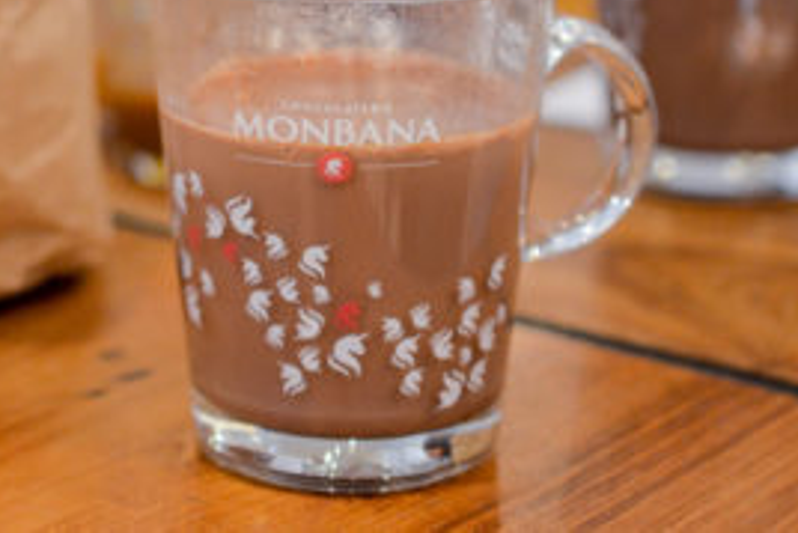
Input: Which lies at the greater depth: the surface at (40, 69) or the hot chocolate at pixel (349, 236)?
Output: the surface at (40, 69)
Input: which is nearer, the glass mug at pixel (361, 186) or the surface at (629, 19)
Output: the glass mug at pixel (361, 186)
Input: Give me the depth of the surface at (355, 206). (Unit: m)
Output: 0.498 m
